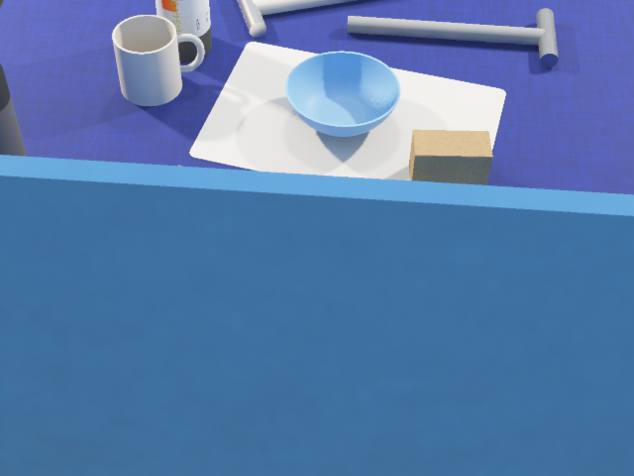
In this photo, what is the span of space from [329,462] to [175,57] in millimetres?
673

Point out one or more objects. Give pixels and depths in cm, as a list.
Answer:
- bowl (343,92): 143.8 cm
- box (451,157): 127.3 cm

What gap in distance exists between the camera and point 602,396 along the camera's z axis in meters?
0.837

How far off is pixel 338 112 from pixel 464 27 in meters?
0.259

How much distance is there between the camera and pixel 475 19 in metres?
1.571

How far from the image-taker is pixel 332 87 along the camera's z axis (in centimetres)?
143.7

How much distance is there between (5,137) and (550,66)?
784mm

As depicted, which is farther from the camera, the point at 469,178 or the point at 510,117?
the point at 510,117

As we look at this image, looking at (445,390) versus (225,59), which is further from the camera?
(225,59)

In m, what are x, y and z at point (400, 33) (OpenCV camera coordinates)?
(0.127, -0.309, 1.525)

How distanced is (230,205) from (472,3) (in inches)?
39.91

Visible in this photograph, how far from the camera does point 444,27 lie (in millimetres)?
1517

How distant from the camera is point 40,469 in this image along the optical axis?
3.305 feet

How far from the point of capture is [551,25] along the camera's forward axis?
1522 mm

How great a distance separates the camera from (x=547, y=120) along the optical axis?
55.83 inches

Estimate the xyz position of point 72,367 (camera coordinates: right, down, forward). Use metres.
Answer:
(-0.209, 0.111, 0.864)

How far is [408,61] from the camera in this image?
4.918 feet

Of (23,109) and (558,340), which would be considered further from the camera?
(23,109)
